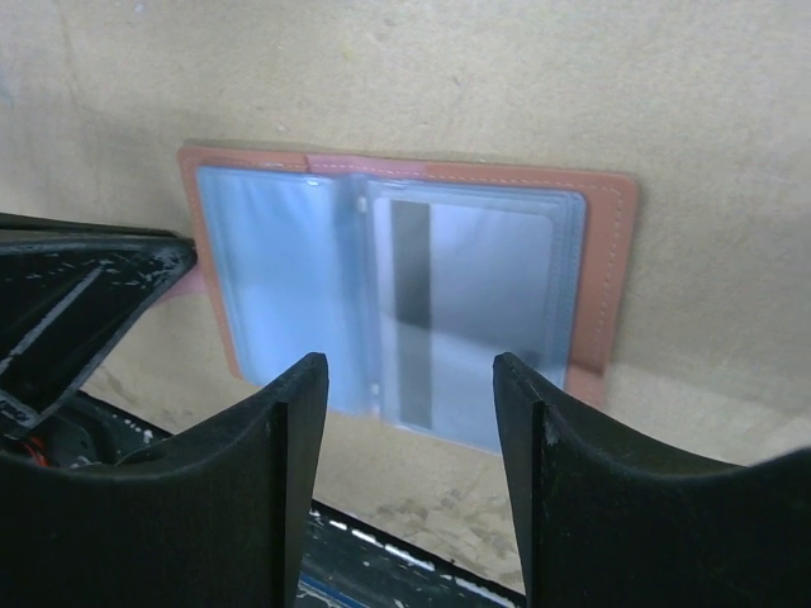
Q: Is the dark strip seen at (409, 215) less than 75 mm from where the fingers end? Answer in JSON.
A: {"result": true}
